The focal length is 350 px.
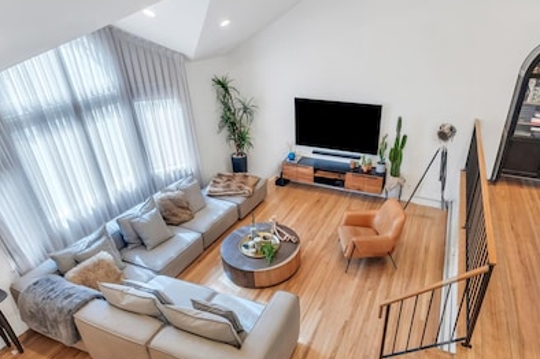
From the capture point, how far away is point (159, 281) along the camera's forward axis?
393 cm

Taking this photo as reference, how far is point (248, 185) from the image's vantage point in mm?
5698

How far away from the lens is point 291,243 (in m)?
4.44

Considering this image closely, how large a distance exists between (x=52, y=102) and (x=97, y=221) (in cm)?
152

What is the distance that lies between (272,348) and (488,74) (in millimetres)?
4476

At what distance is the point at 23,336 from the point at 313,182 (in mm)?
4347

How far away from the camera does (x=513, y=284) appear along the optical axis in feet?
10.1

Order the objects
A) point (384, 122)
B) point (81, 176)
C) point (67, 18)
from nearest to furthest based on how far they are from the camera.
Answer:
point (67, 18) → point (81, 176) → point (384, 122)

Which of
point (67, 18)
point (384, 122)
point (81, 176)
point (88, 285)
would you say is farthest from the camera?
point (384, 122)

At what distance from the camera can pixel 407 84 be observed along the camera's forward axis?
510cm

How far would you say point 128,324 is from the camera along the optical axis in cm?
298

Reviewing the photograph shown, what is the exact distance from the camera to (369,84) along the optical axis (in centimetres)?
540

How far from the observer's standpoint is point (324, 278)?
425 cm

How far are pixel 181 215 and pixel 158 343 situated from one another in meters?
2.29

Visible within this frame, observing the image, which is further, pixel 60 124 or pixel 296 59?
pixel 296 59

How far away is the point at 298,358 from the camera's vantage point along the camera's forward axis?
3.27 m

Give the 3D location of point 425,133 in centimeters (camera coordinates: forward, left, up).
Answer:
(522, -246, 72)

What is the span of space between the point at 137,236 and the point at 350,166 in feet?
11.3

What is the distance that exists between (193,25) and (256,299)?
3294 mm

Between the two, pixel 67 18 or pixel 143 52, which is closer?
pixel 67 18

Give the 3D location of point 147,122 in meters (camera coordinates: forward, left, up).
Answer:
(5.21, 1.69, 0.80)

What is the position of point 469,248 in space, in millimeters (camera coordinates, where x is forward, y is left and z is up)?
(3295, -2033, -703)

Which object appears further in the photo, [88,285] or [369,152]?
[369,152]
